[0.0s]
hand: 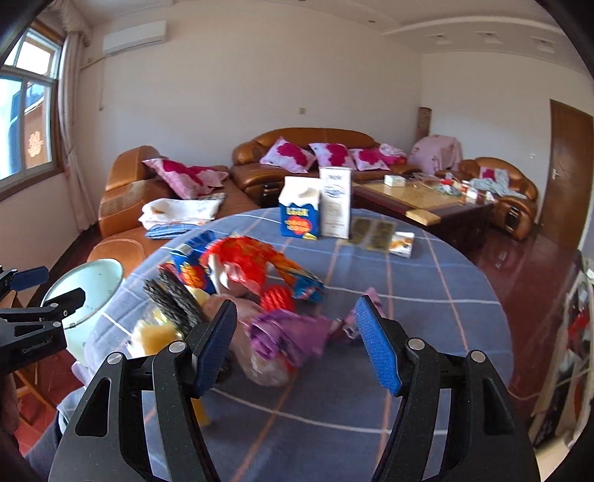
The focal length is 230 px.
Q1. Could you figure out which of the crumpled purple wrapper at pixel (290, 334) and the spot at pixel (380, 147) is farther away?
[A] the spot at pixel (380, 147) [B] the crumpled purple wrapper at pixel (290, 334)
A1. [A] the spot at pixel (380, 147)

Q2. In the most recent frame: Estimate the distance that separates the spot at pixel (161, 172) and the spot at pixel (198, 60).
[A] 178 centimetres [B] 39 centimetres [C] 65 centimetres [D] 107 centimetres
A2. [A] 178 centimetres

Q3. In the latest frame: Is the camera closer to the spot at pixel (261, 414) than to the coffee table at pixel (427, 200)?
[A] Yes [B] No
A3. [A] Yes

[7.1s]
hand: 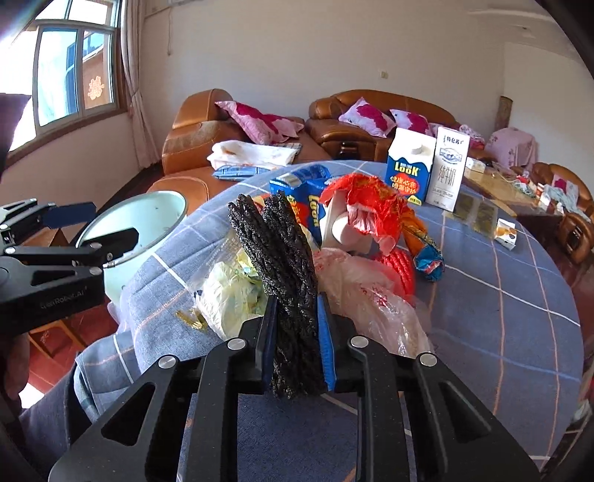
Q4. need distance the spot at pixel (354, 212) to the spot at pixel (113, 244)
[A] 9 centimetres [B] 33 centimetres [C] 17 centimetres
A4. [C] 17 centimetres

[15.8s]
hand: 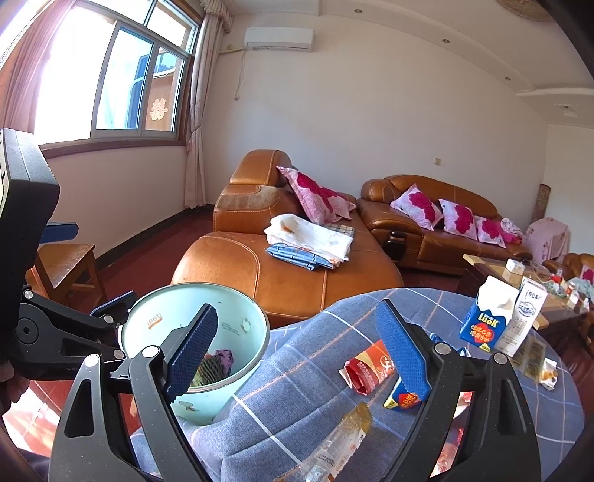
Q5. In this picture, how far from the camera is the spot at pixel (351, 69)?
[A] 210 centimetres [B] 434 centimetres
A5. [A] 210 centimetres

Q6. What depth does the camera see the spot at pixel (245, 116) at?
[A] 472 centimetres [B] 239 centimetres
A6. [B] 239 centimetres

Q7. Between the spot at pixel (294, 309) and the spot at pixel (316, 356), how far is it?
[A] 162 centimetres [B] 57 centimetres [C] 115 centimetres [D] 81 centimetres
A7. [B] 57 centimetres

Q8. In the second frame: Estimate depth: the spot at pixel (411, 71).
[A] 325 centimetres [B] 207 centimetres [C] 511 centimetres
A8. [B] 207 centimetres

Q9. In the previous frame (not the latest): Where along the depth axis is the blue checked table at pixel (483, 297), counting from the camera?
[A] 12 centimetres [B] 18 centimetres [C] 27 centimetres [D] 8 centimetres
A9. [B] 18 centimetres

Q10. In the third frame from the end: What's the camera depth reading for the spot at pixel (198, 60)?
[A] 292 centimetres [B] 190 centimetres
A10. [B] 190 centimetres

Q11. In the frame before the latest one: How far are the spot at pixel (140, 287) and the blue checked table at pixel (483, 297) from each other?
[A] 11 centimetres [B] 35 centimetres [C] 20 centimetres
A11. [B] 35 centimetres

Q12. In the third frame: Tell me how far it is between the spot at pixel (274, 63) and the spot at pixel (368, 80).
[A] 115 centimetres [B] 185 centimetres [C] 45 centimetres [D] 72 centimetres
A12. [A] 115 centimetres

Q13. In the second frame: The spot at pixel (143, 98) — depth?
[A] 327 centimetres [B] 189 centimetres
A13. [B] 189 centimetres

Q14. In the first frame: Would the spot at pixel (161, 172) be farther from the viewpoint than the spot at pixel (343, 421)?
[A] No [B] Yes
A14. [B] Yes

